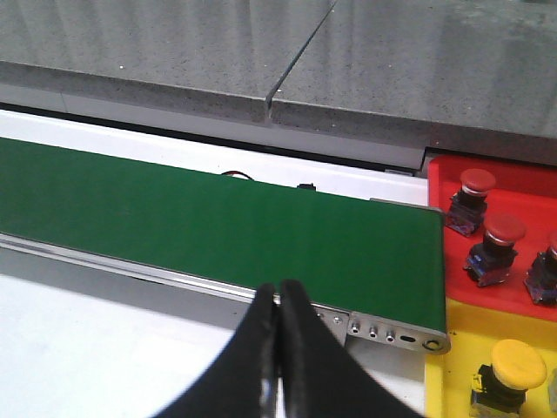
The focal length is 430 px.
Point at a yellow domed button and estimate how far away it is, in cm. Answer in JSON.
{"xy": [519, 366], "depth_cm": 31.4}
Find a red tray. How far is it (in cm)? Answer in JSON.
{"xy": [525, 192], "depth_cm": 57.8}
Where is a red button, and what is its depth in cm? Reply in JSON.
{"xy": [476, 178], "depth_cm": 48.3}
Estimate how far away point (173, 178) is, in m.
0.497
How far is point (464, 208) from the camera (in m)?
0.502
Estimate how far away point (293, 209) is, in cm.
45.5
